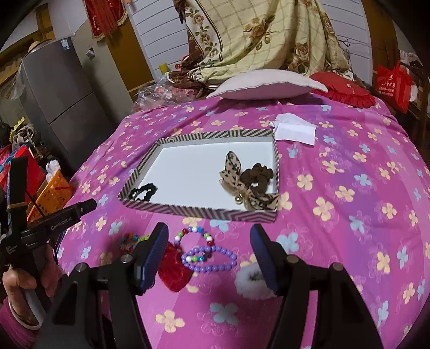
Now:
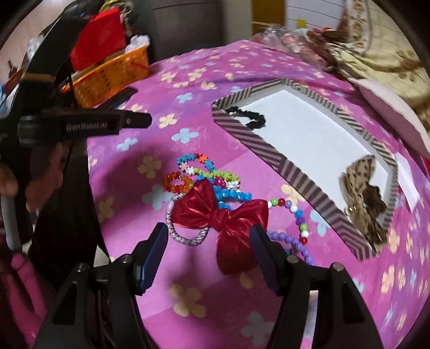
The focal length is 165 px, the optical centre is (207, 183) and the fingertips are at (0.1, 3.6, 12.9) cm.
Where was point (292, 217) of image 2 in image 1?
[198, 234]
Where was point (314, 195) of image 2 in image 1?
[205, 212]
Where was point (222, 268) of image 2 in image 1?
[172, 288]
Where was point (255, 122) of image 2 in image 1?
[150, 191]
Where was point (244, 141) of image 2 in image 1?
[148, 208]
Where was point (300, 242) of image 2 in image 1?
[208, 245]
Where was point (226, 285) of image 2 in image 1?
[183, 297]
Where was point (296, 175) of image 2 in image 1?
[186, 209]
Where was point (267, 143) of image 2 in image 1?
[159, 203]
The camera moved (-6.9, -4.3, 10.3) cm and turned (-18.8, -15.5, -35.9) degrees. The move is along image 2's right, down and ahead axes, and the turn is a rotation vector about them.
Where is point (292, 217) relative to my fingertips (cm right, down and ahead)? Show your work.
Same point in image 1: (198, 234)
Lens distortion: too large to triangulate
Estimated depth ≈ 17.8 cm
Right of the camera ≈ 10.3 cm
Down from the camera ≈ 4.1 cm
From the fingertips = (right, down, depth) − fingertips = (10.3, 4.1, 17.8) − (0.1, 3.6, 12.9) = (10.2, 0.5, 4.9) cm
Between the fingers? no
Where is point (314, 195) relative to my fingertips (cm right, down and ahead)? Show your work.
Same point in image 1: (205, 212)
Lens distortion: too large to triangulate
Estimated depth ≈ 16.5 cm
Right of the camera ≈ 12.7 cm
Down from the camera ≈ 1.4 cm
From the fingertips = (right, down, depth) − fingertips = (12.7, 1.4, 16.5) − (0.1, 3.6, 12.9) = (12.6, -2.2, 3.6) cm
Between the fingers? no
